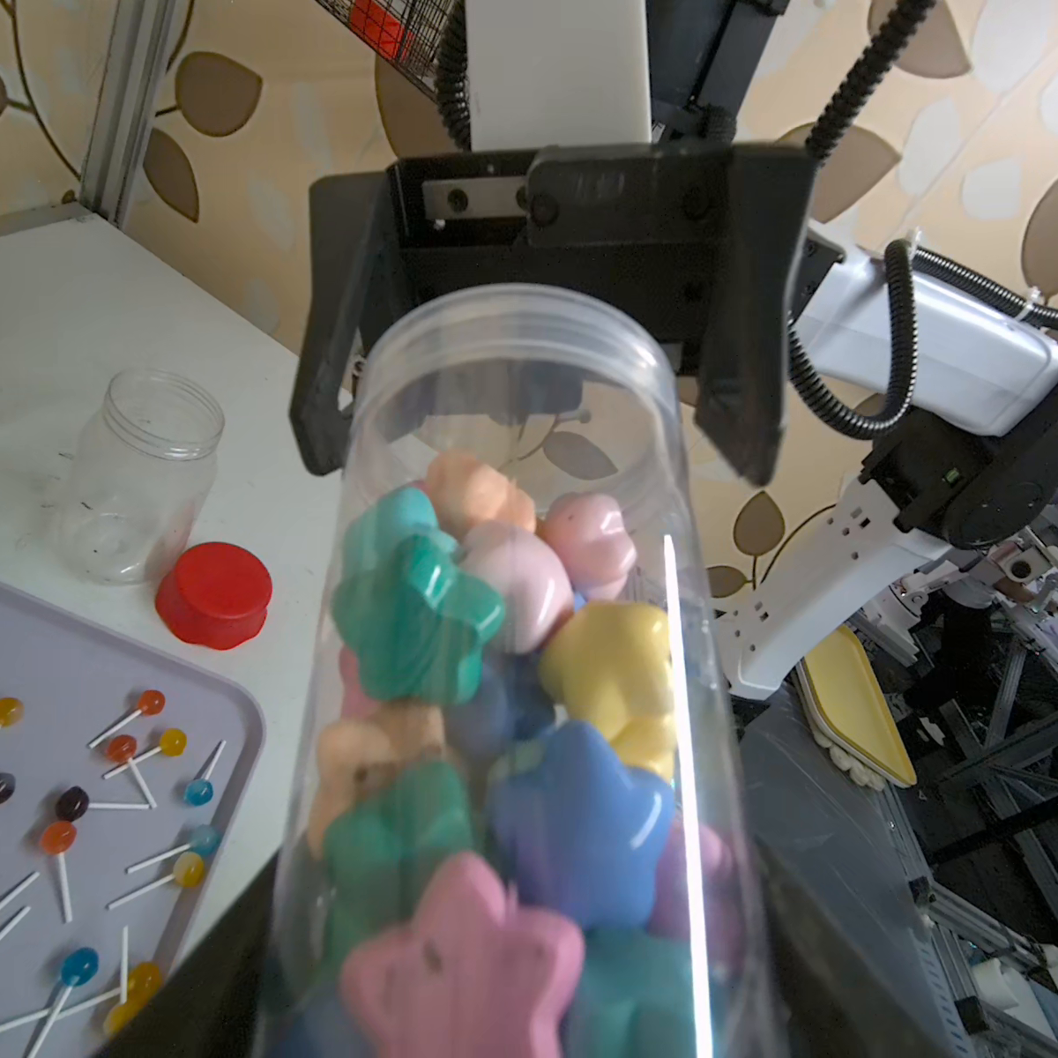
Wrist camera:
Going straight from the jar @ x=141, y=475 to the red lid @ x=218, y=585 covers 94 millimeters.
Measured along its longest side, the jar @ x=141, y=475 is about 138 millimeters.
